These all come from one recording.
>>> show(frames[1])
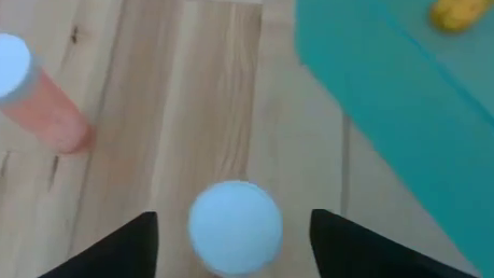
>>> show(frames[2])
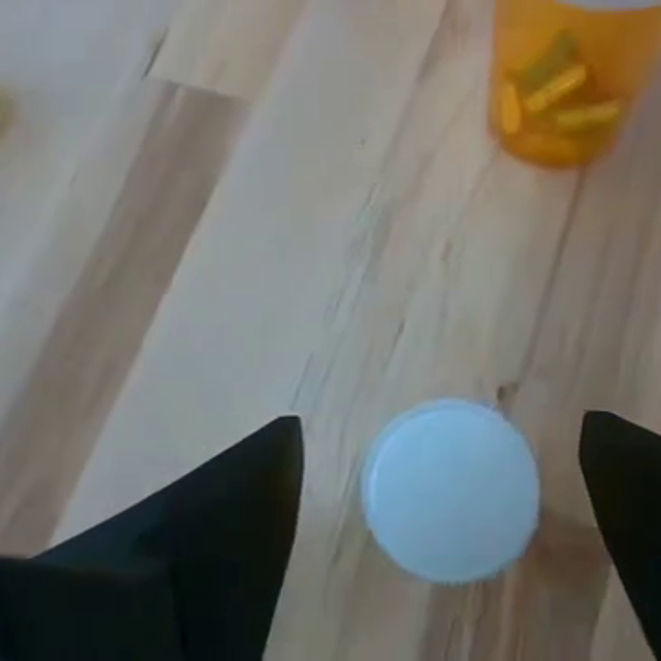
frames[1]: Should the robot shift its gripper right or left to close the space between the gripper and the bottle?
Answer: left
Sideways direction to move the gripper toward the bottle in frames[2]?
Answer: right
